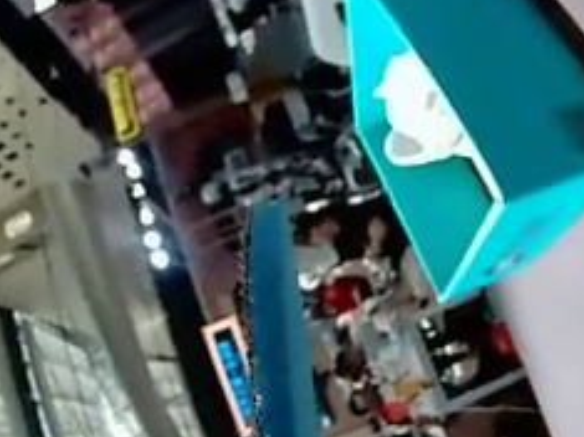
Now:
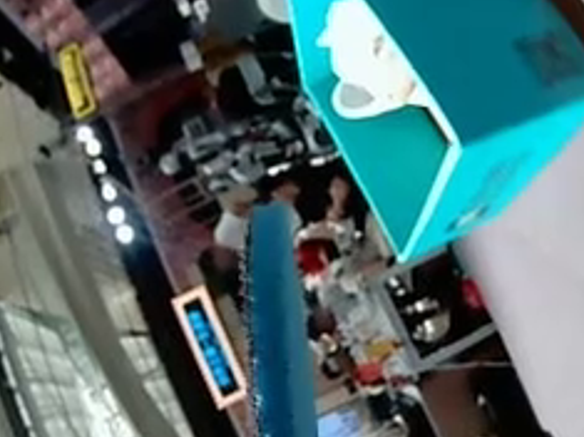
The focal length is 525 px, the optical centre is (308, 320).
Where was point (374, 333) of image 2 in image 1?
[403, 373]
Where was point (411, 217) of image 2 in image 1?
[453, 263]
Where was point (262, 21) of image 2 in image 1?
[310, 59]
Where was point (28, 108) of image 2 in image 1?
[71, 126]
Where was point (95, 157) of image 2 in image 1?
[135, 180]
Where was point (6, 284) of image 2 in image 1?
[37, 298]
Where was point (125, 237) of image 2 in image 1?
[160, 261]
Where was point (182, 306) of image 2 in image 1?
[212, 335]
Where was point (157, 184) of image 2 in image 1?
[195, 212]
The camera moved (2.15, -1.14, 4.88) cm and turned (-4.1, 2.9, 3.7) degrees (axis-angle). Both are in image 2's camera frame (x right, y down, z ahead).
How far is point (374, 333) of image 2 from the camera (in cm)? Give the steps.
Same point in image 1: (403, 373)
Lens distortion: small
With the camera's turn undone = (403, 373) rotated by (4.1, -2.9, -3.7) degrees = (377, 330)
Disparity in x = 377 − 374 = 3 px, too small to triangulate
Estimated depth ≈ 295.4 cm
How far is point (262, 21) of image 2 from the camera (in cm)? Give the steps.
Same point in image 1: (310, 59)
Lens distortion: too large to triangulate
Estimated depth ≈ 333.8 cm
